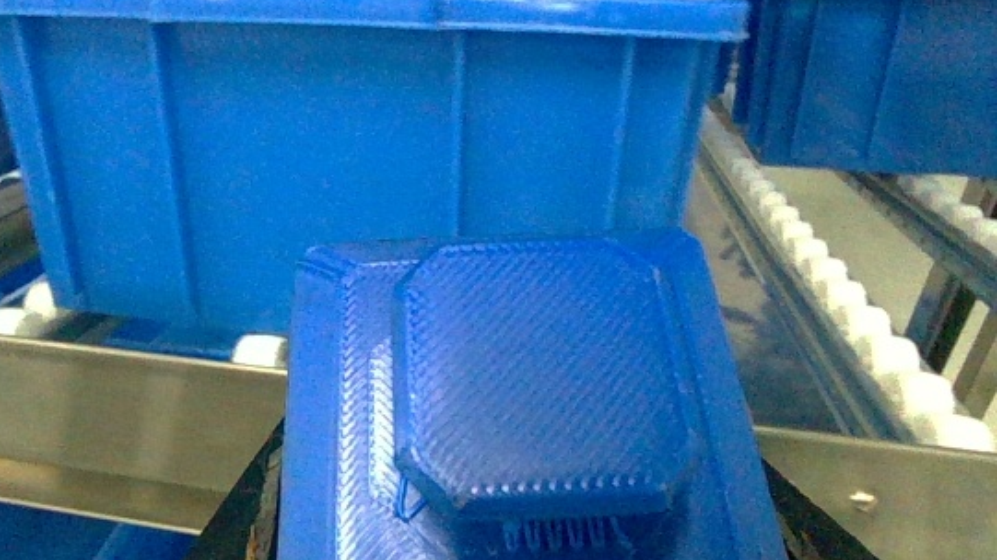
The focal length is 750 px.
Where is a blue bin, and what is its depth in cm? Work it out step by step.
Pixel: (279, 113)
Edges: (23, 166), (698, 127)
Size in the image = √((698 - 23)² + (166 - 127)²) = 676 px
Actual size ≈ 31.6 cm
Depth = focal length × actual size / size in the image = 750 × 31.6 / 676 = 35.1 cm
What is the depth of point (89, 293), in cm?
39.1
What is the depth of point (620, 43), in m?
0.292
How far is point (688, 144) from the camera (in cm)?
31.1
